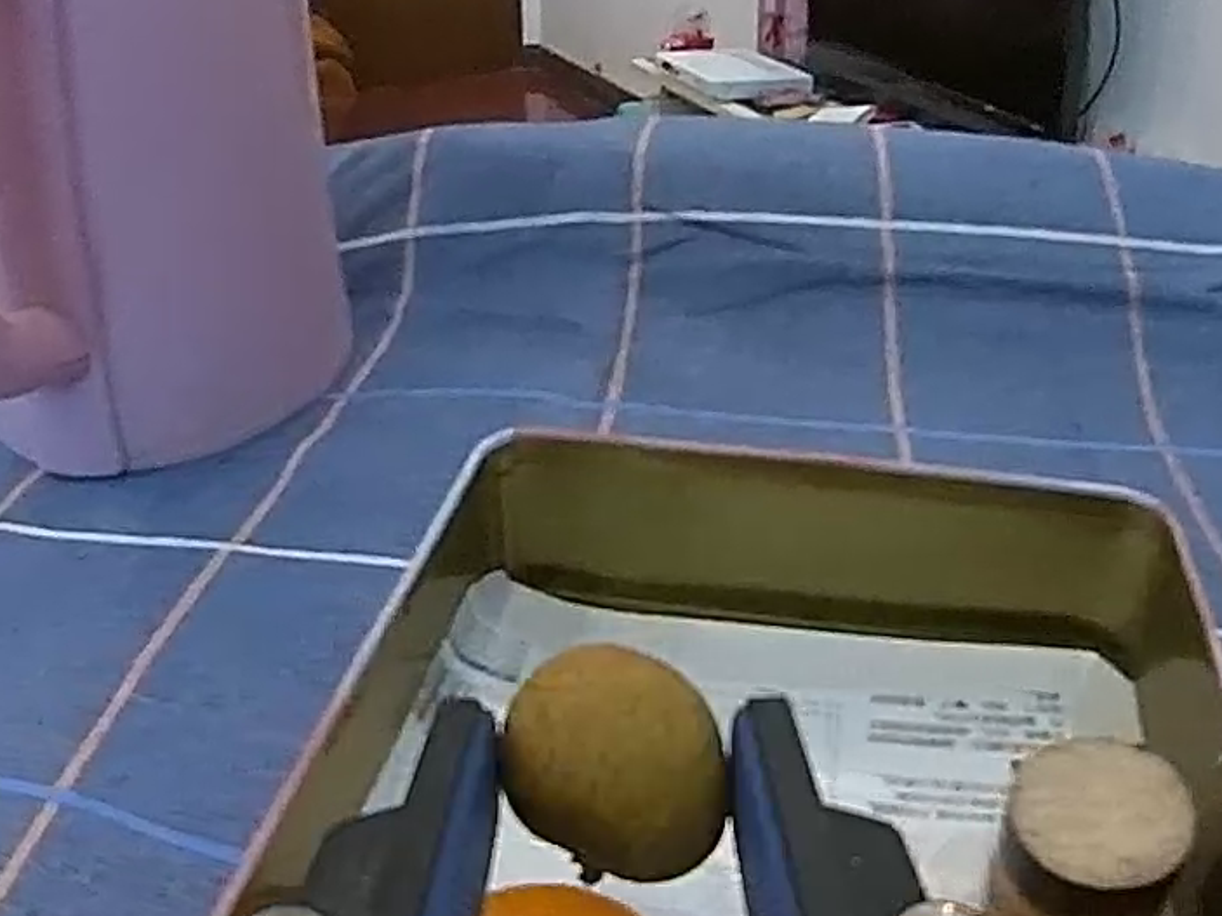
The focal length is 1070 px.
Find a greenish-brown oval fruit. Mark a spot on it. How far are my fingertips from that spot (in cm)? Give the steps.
Where the fingertips would meet: at (608, 739), depth: about 13.1 cm
Greenish-brown oval fruit: at (617, 767), depth: about 10.9 cm
Ahead = object depth - fingertip depth = 10.9 - 13.1 = -2.2 cm
Right of the fingertips: about 0.1 cm
Down from the fingertips: about -0.3 cm
Total distance = sqrt(ahead^2 + right^2 + down^2) = sqrt((-2.2)^2 + 0.1^2 + (-0.3)^2) = 2.2 cm
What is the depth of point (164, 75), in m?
0.260
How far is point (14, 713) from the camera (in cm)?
21.2
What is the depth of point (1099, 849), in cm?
14.8
